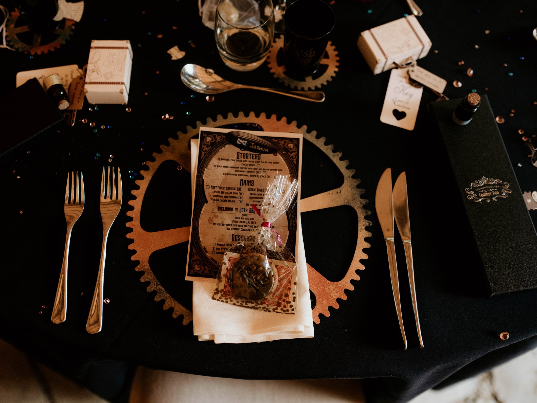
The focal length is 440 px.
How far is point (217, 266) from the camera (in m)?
0.52
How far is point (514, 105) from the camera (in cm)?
61.6
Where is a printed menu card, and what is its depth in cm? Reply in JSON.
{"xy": [236, 192], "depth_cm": 54.9}
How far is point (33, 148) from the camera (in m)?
0.59
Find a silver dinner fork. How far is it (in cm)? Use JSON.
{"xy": [107, 221], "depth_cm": 54.6}
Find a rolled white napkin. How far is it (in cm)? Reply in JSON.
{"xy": [248, 319], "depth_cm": 50.4}
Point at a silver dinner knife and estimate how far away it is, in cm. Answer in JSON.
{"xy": [388, 235], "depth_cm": 54.5}
